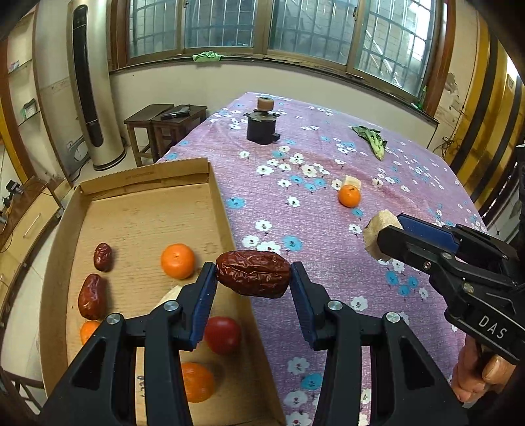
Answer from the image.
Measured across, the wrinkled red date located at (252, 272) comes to 0.026 m.
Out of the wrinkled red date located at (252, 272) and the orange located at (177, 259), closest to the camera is the wrinkled red date.
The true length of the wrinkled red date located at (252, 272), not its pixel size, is 0.041 m.
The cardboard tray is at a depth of 0.237 m.
